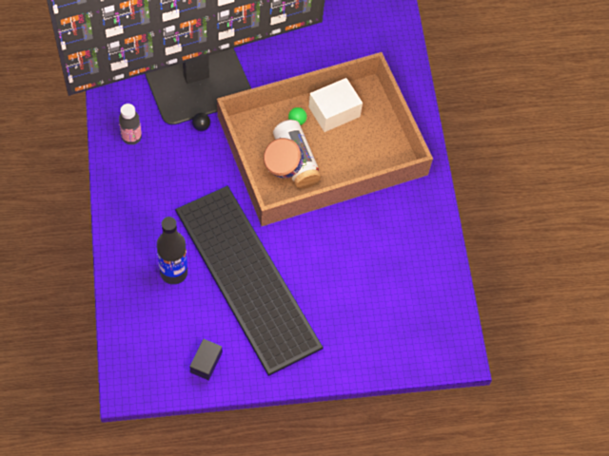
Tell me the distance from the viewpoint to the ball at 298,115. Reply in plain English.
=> Looks like 2.73 m.
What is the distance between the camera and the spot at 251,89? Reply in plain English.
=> It's about 2.72 m away.
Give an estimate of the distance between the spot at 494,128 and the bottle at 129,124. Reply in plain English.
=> They're about 1.28 m apart.
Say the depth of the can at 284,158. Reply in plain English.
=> 2.63 m.
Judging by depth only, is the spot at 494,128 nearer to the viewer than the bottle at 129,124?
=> No.
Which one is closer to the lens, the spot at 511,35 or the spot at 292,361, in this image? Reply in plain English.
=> Looks like the spot at 292,361.
